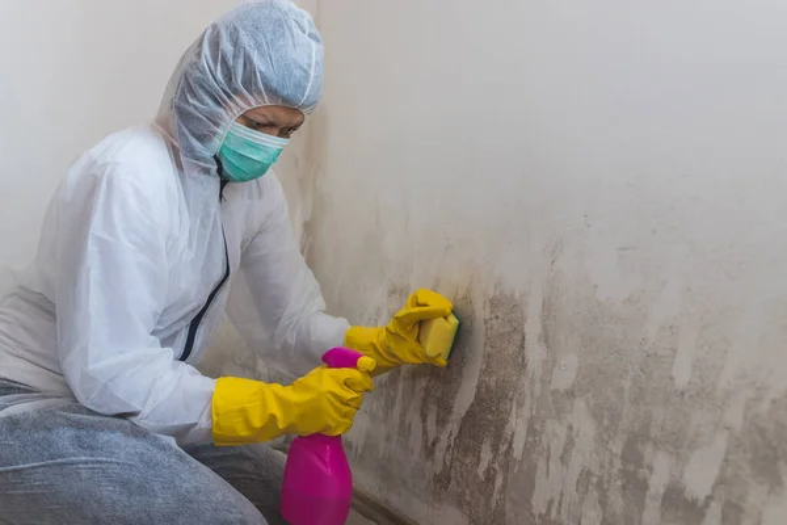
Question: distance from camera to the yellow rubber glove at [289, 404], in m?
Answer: Approximately 1.73 m.

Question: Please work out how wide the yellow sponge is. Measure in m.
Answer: It measures about 0.07 m.

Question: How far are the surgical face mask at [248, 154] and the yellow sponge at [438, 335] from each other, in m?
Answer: My estimate is 0.42 m.

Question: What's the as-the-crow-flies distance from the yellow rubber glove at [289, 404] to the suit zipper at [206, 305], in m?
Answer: Estimated: 0.28 m.

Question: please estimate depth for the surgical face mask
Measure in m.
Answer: About 1.77 m.

